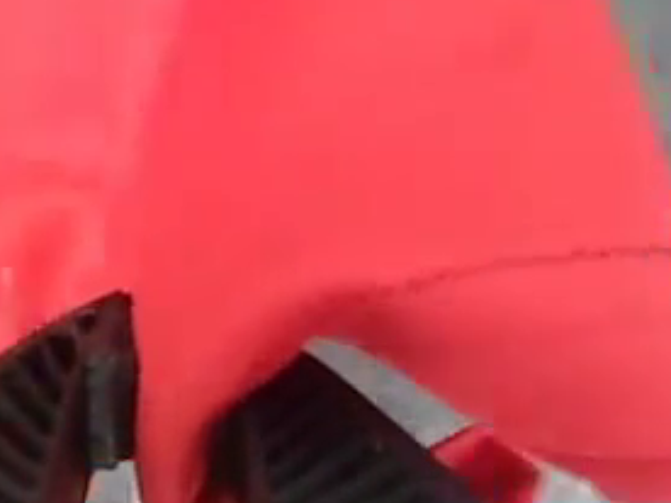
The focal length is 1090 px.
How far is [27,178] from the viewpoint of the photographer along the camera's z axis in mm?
198

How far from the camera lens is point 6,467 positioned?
10.1 centimetres

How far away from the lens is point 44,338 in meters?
0.12

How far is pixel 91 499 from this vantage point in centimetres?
25.6

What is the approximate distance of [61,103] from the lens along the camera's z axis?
189mm
